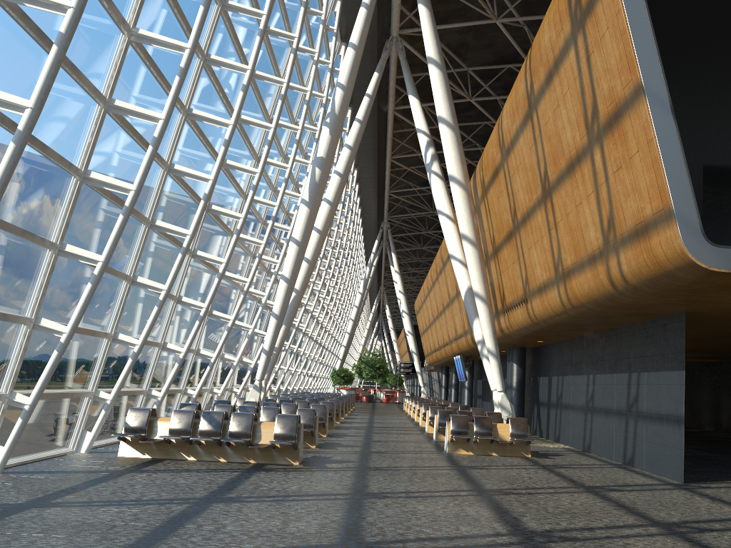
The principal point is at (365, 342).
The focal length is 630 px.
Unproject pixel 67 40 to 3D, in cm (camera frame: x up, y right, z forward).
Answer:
(308, -304, 641)

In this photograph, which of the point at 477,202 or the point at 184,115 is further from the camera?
the point at 477,202

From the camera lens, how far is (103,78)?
9.03 m

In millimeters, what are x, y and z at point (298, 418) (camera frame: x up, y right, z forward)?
(-1385, -1213, 11439)

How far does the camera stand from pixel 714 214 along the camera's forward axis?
15.8m

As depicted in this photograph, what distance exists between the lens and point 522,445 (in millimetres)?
14408

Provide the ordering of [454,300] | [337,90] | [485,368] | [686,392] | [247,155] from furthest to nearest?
1. [686,392]
2. [454,300]
3. [485,368]
4. [337,90]
5. [247,155]

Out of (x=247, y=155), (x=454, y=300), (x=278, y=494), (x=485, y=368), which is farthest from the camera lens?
(x=454, y=300)

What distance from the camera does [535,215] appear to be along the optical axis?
13163 mm

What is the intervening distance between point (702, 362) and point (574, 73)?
20.6 m

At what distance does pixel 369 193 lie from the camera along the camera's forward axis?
41.6 meters

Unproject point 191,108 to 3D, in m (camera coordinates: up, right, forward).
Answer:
(4.43, -3.30, 11.95)

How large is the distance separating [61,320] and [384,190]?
3510 centimetres

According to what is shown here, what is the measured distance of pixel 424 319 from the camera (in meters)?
42.2

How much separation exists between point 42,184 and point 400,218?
49.8 metres

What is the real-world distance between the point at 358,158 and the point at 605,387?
23971mm

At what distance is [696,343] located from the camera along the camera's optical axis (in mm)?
17578

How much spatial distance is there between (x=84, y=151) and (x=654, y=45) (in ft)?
25.6

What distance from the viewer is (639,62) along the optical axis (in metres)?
7.83

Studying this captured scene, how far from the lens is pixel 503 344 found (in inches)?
853

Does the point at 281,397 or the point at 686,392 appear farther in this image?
the point at 686,392

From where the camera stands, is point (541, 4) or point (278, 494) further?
point (541, 4)

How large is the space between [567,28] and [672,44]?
389cm
